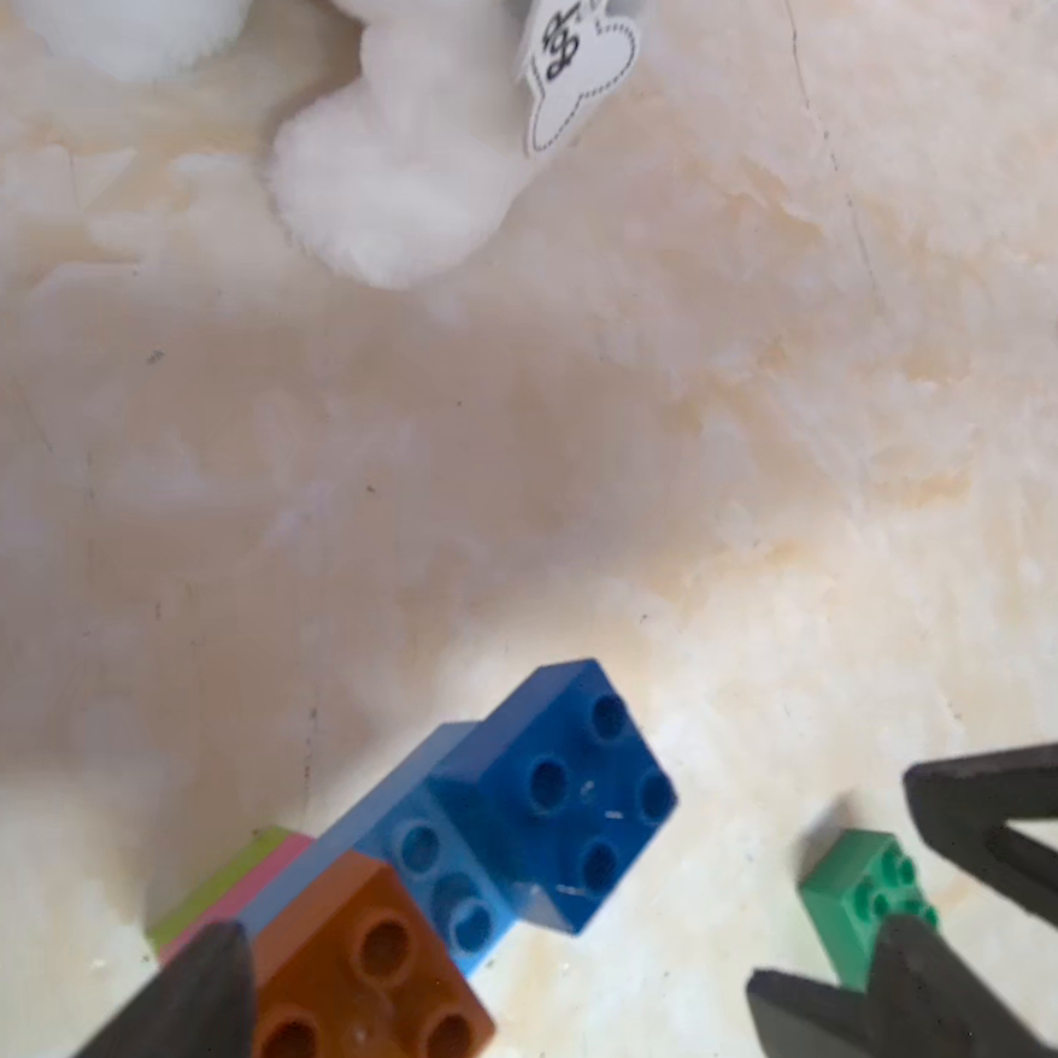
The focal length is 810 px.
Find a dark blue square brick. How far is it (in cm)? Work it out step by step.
Location: (558, 793)
Edges: (478, 855), (644, 743)
Apparent size = √((644 − 478)² + (855 − 743)²) = 200 px
True size ≈ 3.3 cm
Distance = focal length × true size ÷ apparent size = 810 × 3.3 ÷ 200 = 13.4 cm
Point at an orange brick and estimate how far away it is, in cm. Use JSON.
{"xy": [372, 1024], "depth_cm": 11.4}
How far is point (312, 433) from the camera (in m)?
0.209
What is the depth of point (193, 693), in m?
0.182
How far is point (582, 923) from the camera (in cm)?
13.4
